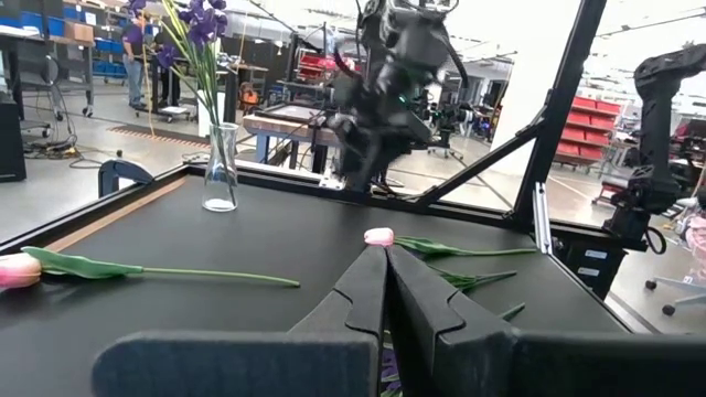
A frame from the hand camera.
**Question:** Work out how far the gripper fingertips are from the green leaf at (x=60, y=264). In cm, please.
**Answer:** 40.9cm

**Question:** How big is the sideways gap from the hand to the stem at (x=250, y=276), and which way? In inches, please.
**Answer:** 5.4in left

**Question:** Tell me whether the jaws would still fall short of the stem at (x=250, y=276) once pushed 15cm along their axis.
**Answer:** Yes

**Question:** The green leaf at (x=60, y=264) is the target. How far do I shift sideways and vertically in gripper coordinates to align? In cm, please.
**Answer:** 31.6cm left, 13.0cm down

